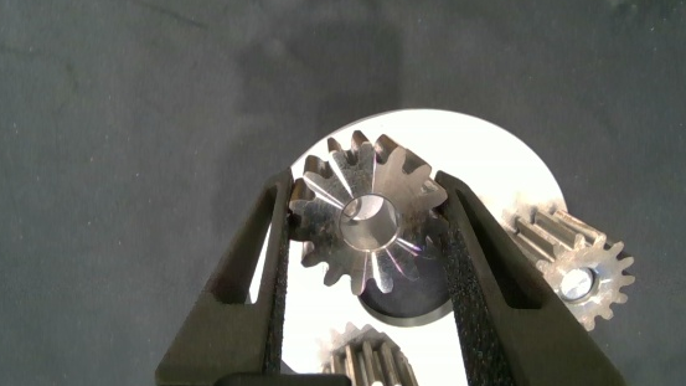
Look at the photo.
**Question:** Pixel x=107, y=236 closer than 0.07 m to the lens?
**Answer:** No.

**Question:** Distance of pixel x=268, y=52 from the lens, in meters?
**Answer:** Around 0.146 m.

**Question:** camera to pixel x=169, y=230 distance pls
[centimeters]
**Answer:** Around 16.1 cm.

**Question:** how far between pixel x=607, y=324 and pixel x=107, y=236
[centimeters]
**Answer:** Around 23.3 cm.

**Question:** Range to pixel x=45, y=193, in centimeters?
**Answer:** Around 15.1 cm.

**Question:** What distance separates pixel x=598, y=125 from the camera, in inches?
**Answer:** Around 6.6 in.

